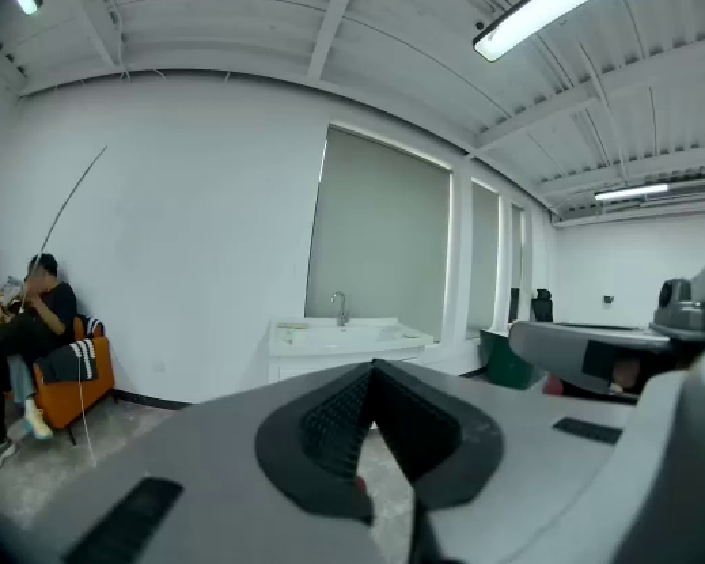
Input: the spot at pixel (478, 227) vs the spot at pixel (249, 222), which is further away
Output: the spot at pixel (478, 227)
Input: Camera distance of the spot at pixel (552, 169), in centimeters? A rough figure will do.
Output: 184 cm
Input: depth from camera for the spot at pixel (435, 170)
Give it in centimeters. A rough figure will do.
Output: 202 cm
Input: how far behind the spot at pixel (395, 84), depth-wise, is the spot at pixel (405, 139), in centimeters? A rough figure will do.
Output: 43 cm
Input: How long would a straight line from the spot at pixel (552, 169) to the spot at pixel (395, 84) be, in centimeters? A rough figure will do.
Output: 251 cm
